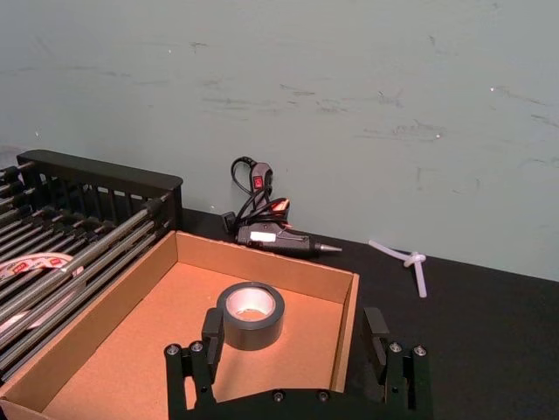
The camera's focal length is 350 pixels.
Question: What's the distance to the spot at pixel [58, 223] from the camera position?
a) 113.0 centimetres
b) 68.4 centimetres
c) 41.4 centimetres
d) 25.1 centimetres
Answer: c

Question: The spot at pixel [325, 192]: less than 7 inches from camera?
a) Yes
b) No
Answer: b

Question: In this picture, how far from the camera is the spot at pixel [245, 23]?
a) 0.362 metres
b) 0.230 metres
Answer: a

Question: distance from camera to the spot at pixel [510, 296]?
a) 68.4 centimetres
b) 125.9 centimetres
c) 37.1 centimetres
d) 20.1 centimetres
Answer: c

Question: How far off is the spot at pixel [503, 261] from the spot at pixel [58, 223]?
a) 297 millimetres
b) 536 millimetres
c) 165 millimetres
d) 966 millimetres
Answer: b

